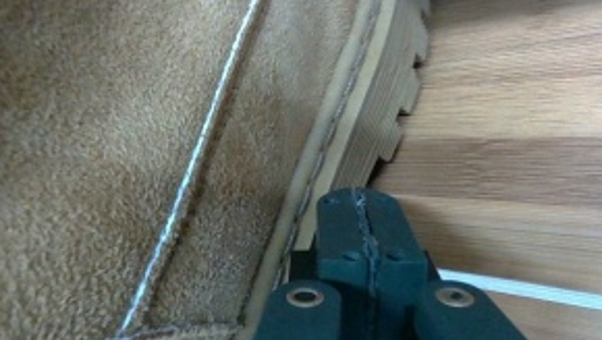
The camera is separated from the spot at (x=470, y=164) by 126 millimeters.
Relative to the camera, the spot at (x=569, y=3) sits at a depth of 141 millimeters.
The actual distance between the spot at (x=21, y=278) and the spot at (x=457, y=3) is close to 159 millimeters.
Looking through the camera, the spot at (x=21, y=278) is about 69 millimeters away.
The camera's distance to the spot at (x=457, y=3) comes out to 166 millimeters.
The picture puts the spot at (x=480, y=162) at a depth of 125 millimeters.
